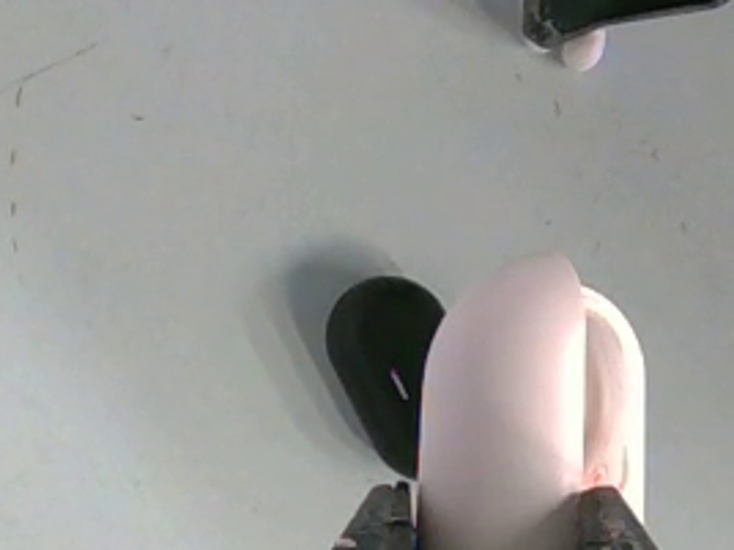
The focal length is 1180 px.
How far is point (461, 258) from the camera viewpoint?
0.398 m

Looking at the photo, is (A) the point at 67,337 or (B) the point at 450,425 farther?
(A) the point at 67,337

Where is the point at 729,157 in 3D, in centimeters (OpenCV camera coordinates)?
(13.6, -4.4, 43.2)

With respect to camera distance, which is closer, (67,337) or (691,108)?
(67,337)

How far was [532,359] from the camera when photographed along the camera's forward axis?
13.8 cm

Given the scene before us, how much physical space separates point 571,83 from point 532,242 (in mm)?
62

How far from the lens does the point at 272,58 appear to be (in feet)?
1.305

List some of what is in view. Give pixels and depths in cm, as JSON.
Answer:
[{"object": "white oval case", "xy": [521, 499], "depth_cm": 13.1}]

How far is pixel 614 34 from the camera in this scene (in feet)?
1.412

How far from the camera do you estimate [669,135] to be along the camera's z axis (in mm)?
427

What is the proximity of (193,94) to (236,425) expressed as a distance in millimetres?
106

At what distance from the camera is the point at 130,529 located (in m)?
0.356

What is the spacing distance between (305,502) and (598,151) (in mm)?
162

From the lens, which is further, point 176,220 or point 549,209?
point 549,209

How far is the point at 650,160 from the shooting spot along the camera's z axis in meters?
0.423

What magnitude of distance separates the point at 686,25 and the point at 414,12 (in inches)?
4.17

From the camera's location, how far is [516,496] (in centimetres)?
13.2

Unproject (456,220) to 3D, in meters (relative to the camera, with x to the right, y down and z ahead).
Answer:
(0.031, -0.018, 0.401)
